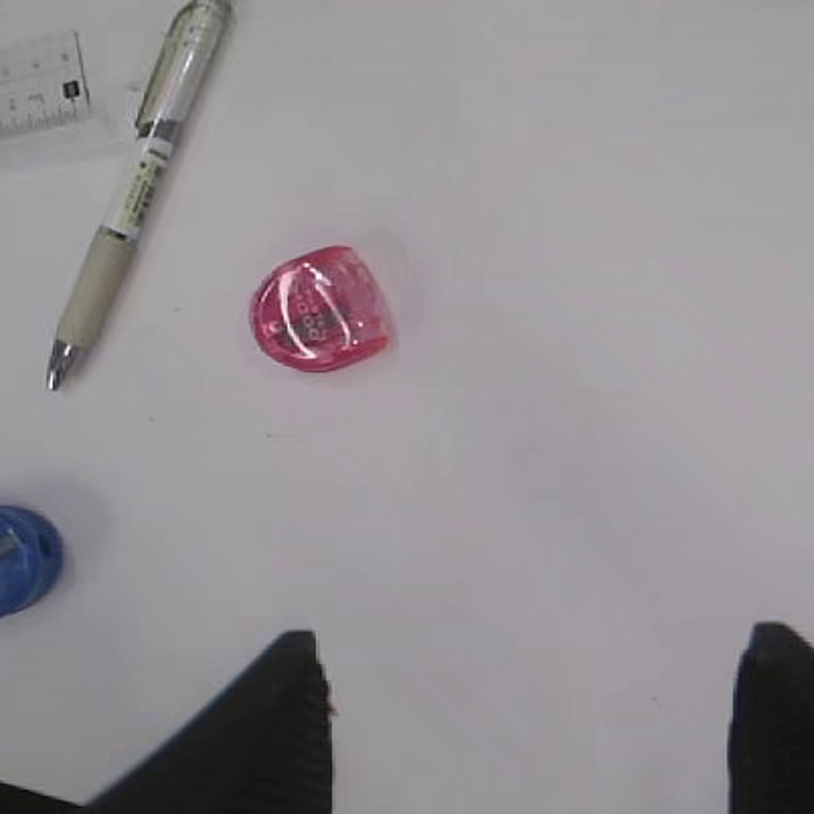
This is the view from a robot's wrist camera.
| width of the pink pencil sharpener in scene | 43 millimetres |
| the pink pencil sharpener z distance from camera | 317 millimetres |
